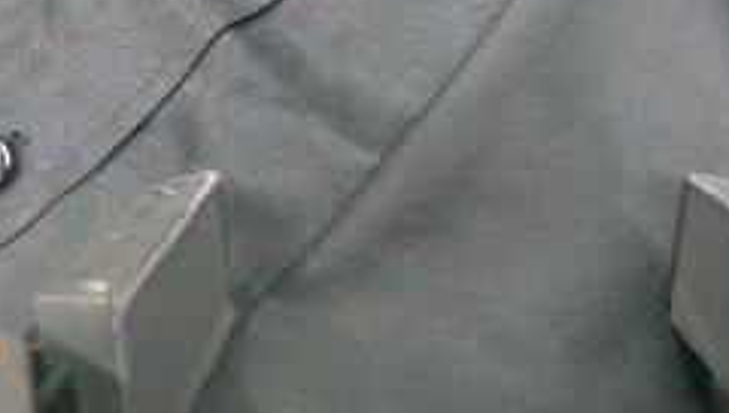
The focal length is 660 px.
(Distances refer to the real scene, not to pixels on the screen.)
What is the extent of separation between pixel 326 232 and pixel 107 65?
0.169ft

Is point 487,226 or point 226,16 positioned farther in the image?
point 226,16

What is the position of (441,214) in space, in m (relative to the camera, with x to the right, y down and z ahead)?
(0.012, 0.001, 0.099)

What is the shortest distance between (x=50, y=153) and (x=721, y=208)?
103mm

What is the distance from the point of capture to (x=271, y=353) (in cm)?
9.5

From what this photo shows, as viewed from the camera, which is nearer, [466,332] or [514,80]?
[466,332]

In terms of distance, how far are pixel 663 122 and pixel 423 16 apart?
0.047m

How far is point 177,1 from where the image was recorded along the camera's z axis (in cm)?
12.3

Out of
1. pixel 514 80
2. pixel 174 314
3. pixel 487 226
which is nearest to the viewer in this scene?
pixel 174 314

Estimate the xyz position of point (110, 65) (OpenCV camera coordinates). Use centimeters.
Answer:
(-4.6, -2.6, 12.0)

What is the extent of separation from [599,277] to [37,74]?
4.02 inches

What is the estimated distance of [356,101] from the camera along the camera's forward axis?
115mm

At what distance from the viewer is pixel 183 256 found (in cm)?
7.5

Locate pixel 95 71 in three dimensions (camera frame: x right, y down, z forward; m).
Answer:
(-0.048, -0.024, 0.119)

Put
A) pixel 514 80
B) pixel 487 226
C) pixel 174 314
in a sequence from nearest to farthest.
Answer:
pixel 174 314 < pixel 487 226 < pixel 514 80

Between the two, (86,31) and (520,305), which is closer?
(520,305)

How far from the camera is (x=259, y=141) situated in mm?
113

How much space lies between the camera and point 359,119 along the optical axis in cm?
11.4

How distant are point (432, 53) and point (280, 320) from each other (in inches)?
2.14

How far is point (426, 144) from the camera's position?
0.109 m

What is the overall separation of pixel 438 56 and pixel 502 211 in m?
0.037

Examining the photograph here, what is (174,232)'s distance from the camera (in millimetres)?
74

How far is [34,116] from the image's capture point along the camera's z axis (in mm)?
117
